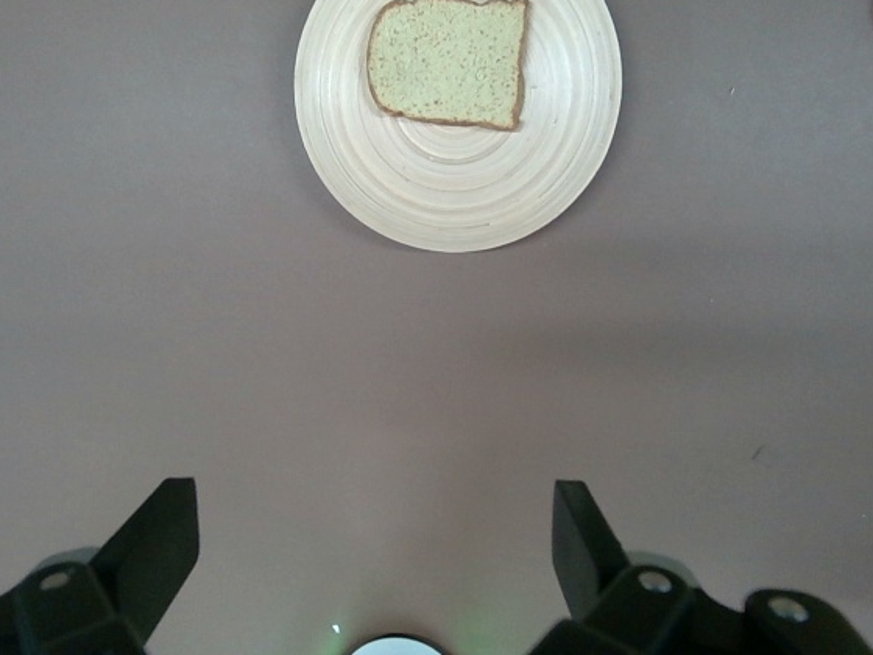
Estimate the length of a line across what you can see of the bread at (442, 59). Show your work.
Real span: about 14.3 cm
Opposite edges: (366, 55), (520, 64)
Apparent span = sqrt((520 - 366)^2 + (64 - 55)^2) = 154 px
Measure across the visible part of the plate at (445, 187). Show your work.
Real span: about 30.2 cm
Opposite edges: (295, 81), (621, 81)
Apparent span = 621 - 295 = 326 px
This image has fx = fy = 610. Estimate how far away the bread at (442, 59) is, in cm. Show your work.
Distance from the camera = focal length * real span / apparent span = 610 * 14.3 / 154 = 56.6 cm
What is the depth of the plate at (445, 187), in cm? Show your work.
Distance from the camera = focal length * real span / apparent span = 610 * 30.2 / 326 = 56.5 cm
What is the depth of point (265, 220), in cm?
62.9
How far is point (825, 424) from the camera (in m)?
0.635
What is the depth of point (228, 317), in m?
0.649
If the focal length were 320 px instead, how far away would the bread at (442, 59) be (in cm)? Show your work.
Distance from the camera = focal length * real span / apparent span = 320 * 14.3 / 154 = 29.7 cm
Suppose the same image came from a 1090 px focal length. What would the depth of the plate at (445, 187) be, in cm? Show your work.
Distance from the camera = focal length * real span / apparent span = 1090 * 30.2 / 326 = 101.0 cm
